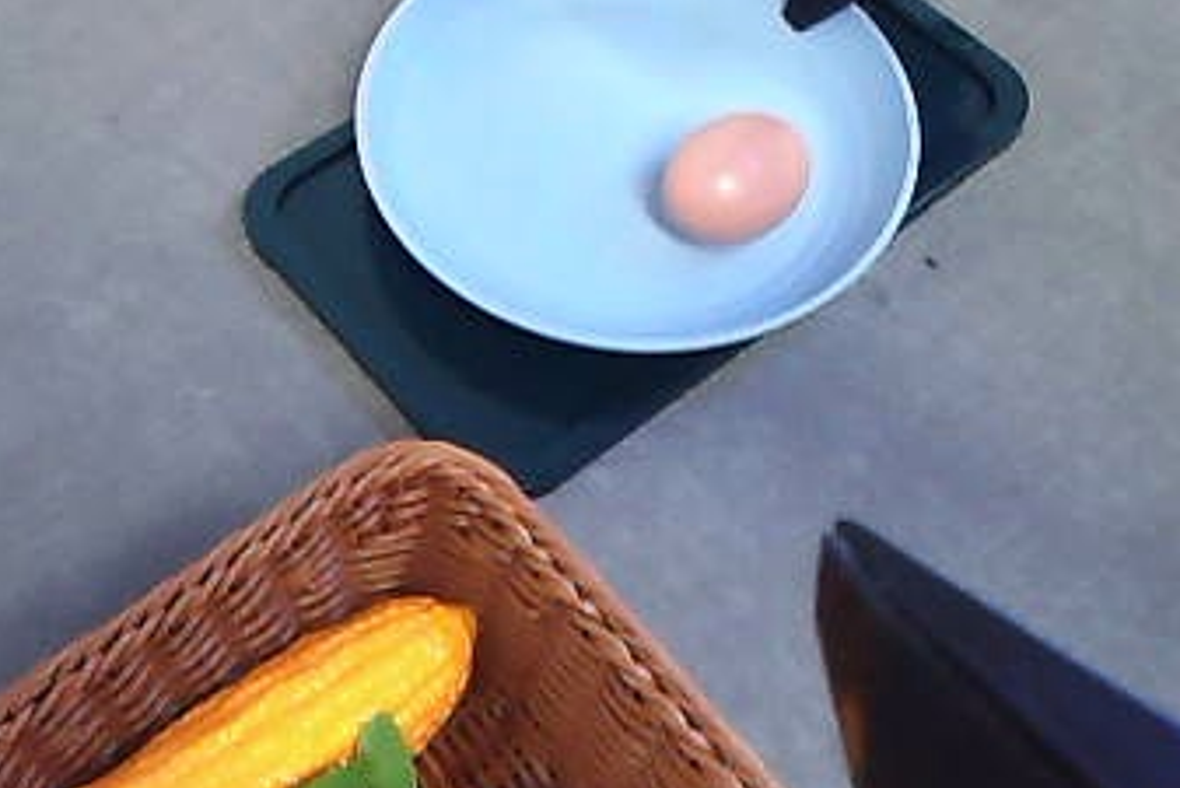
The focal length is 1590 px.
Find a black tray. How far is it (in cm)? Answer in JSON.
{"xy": [498, 390], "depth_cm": 54.7}
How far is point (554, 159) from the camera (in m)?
0.606
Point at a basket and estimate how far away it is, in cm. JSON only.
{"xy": [575, 716], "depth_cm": 44.7}
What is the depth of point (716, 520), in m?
0.519
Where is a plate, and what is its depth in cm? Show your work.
Location: (530, 85)
Endpoints: (358, 86), (910, 178)
Apparent size = √((910 − 358)² + (178 − 86)²) = 560 px
Real size ≈ 20.4 cm
Distance = focal length × real size ÷ apparent size = 1590 × 20.4 ÷ 560 = 57.9 cm
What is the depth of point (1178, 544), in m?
0.504
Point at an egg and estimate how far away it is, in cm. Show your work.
Location: (733, 180)
Endpoints: (663, 178), (807, 178)
Apparent size = 807 − 663 = 144 px
Real size ≈ 5.1 cm
Distance = focal length × real size ÷ apparent size = 1590 × 5.1 ÷ 144 = 56.3 cm
